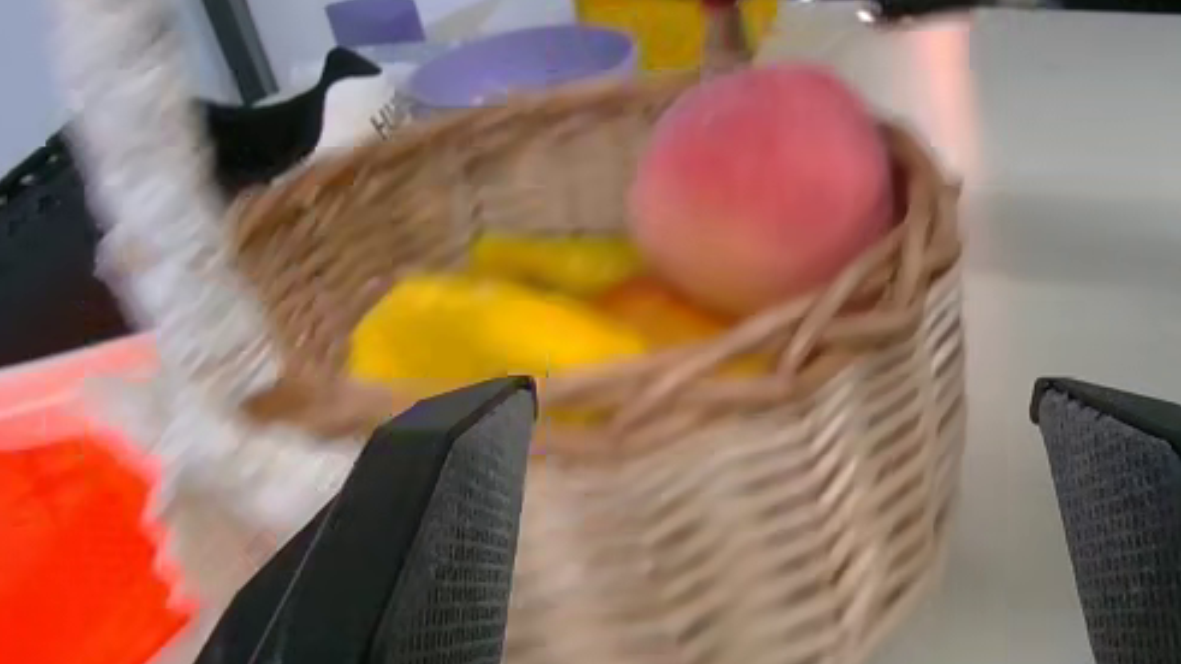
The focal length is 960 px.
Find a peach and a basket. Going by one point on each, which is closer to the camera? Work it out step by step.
Peach: pixel (761, 188), depth: about 21.6 cm
Basket: pixel (730, 537), depth: about 16.4 cm
Comparison: 16.4 < 21.6
Answer: basket
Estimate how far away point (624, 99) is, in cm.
28.5
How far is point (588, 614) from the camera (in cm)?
16.1
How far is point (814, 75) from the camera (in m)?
0.23
